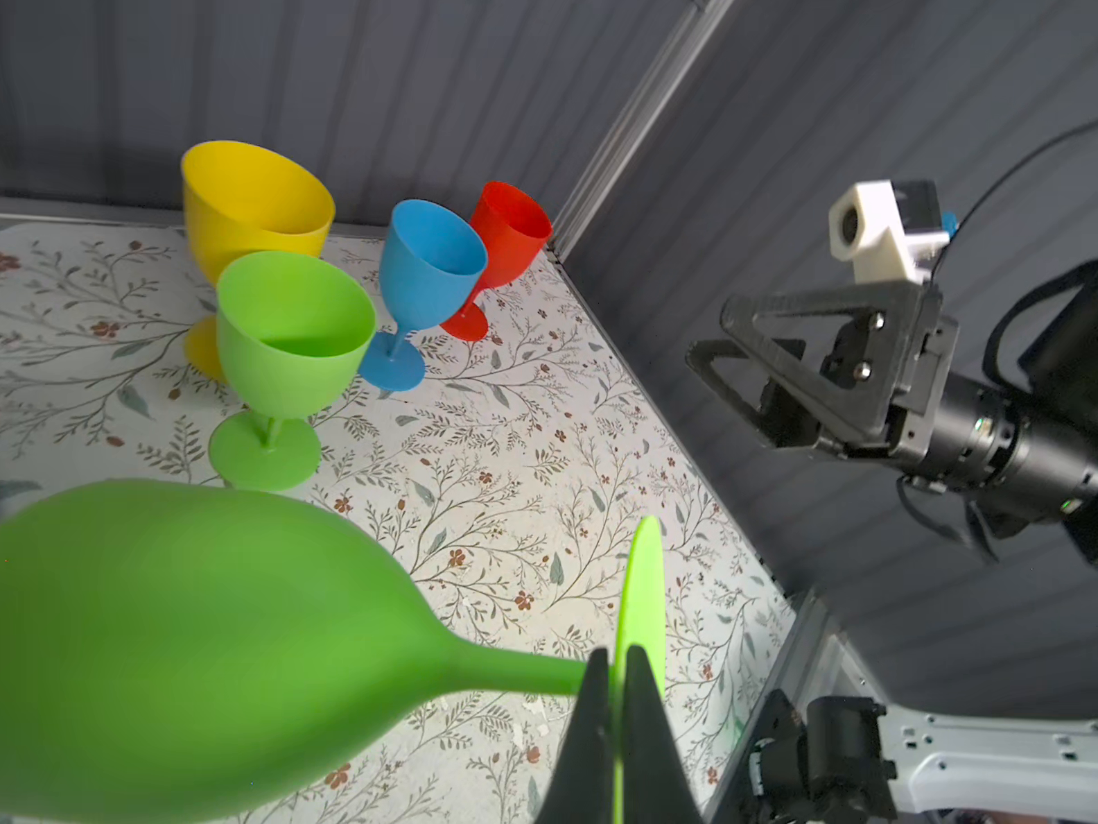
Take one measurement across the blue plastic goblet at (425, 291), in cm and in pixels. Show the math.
True size ~ 18.4 cm
Endpoints: (401, 390), (446, 209)
Apparent size = sqrt((446 - 401)**2 + (390 - 209)**2) = 187 px
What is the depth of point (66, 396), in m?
0.328
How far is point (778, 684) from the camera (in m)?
0.593
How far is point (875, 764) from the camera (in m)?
0.400
